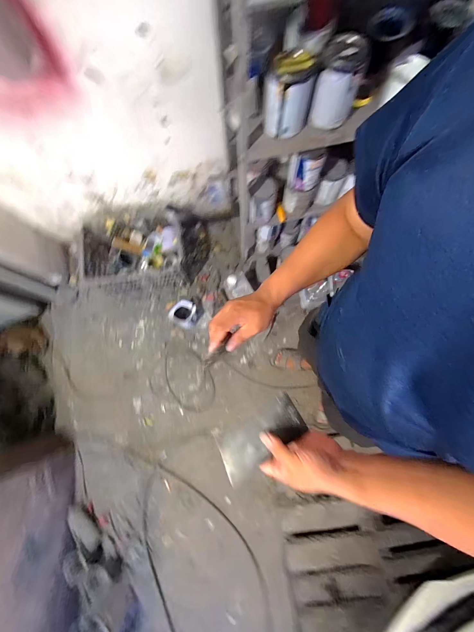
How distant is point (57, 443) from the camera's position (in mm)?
1222

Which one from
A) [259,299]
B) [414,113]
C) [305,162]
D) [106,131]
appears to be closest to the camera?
[414,113]

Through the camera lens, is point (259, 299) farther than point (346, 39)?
No

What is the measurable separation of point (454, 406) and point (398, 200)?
19.1 centimetres

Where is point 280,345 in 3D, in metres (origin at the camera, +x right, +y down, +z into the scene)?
(0.250, 0.169, 1.374)

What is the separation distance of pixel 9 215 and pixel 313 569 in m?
2.126

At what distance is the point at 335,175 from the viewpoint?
0.911 meters

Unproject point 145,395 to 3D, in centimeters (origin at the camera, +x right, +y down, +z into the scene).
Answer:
(-48.9, 42.9, 128.8)

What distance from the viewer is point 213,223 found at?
1478 mm

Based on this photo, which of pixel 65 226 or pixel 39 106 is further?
pixel 65 226

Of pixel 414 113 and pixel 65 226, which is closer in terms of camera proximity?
pixel 414 113

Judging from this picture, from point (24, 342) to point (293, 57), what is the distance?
1734 mm

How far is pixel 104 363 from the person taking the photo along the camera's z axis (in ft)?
4.569

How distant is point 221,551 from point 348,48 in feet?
5.859

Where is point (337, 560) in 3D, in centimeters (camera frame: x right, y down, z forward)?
(46.2, 113.0, 110.7)

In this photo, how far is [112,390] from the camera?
1.380m

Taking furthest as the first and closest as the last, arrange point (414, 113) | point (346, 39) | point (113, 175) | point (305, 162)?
point (113, 175) → point (305, 162) → point (346, 39) → point (414, 113)

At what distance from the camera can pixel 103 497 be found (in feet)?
3.924

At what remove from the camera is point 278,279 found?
0.415 metres

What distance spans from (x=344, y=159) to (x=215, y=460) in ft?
4.777

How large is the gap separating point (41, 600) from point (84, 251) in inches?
57.96

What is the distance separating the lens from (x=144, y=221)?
4.293 feet

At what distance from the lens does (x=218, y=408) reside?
133.2cm
